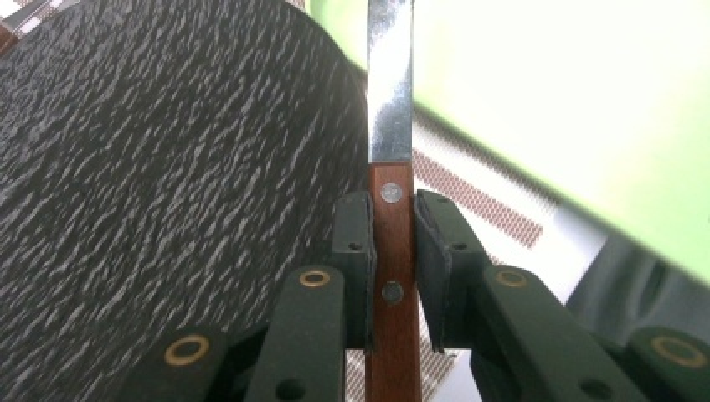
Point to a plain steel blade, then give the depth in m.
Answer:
[389,86], 0.103 m

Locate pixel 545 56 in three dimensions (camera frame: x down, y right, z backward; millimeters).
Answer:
(-69, 90, -171)

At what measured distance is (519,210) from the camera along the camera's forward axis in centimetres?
15.8

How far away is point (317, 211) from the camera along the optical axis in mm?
152

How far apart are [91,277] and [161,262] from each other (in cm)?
3.2

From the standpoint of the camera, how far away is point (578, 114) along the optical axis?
0.16 meters

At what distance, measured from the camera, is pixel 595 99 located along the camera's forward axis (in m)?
0.16

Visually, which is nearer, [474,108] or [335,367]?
[335,367]

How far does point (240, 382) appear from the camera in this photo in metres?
0.06

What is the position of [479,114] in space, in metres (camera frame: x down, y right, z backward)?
(-0.040, 0.057, -0.168)

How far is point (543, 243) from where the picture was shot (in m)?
0.15

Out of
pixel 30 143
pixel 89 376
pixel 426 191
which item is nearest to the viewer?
pixel 426 191

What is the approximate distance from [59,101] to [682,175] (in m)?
0.29

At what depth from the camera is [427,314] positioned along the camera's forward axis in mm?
85

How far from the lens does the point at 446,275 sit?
0.246ft

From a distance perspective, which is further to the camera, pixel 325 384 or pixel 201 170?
pixel 201 170

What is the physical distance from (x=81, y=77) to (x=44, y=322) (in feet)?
0.39

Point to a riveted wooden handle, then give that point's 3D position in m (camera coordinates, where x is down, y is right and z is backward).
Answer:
[389,277], at (0.019, 0.009, -0.092)

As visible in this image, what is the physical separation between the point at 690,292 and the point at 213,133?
21.4 cm
